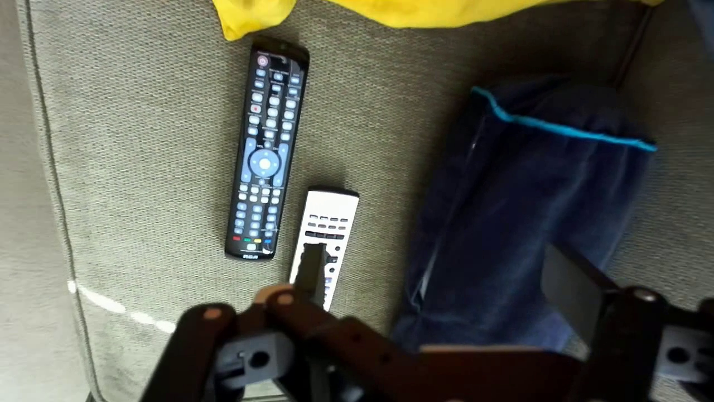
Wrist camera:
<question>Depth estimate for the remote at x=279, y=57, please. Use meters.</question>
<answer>I'd estimate 0.331 meters.</answer>
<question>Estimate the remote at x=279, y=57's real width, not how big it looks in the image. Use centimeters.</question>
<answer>About 4.6 centimeters.</answer>
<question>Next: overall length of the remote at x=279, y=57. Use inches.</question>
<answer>That's around 8.0 inches.</answer>
